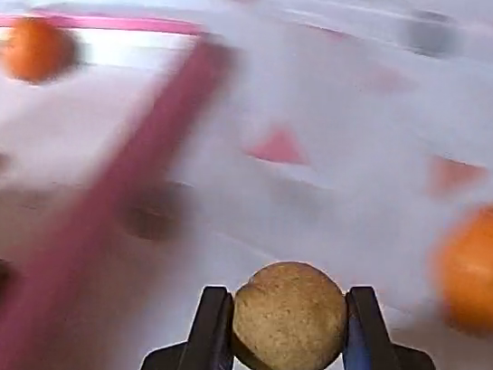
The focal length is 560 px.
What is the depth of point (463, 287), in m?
0.18
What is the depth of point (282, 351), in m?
0.10
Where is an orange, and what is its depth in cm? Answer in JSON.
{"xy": [491, 267], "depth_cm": 17.3}
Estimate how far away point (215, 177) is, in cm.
24.7
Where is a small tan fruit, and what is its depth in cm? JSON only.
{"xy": [290, 312], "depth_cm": 10.3}
